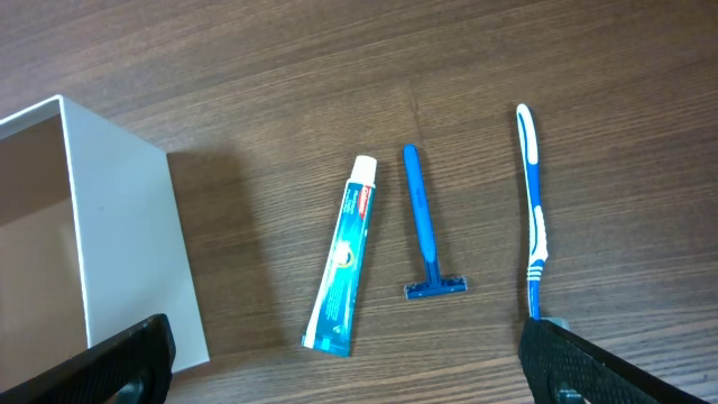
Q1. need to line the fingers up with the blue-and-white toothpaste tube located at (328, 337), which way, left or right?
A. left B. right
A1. A. left

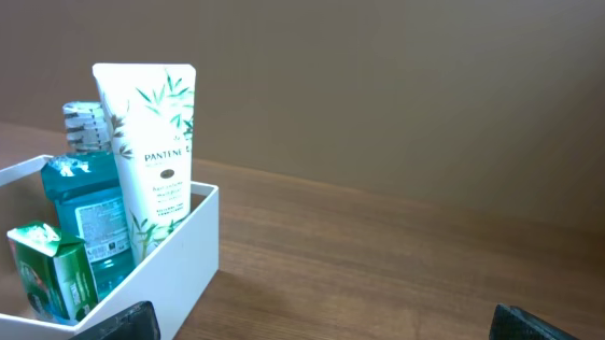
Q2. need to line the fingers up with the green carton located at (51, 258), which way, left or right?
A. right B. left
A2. B. left

